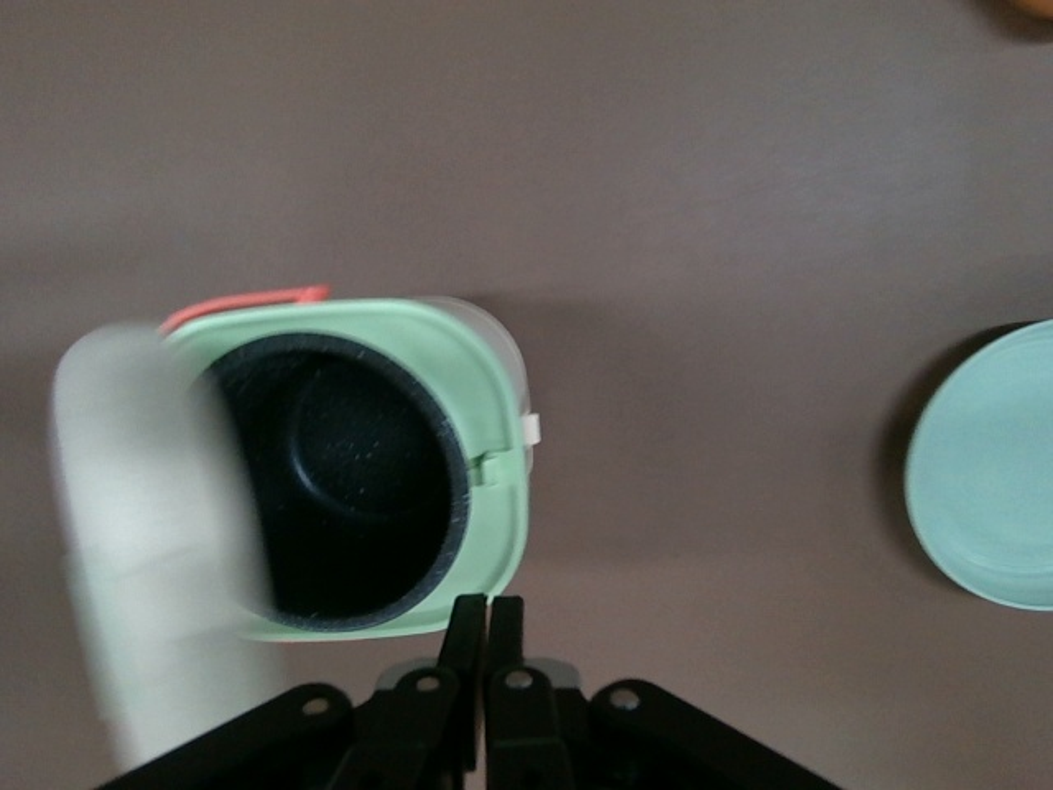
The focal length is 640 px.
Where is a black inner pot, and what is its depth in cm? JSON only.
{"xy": [349, 445], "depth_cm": 31.1}
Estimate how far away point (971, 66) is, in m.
0.39
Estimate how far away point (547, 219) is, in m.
0.42
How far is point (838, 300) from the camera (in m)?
0.42
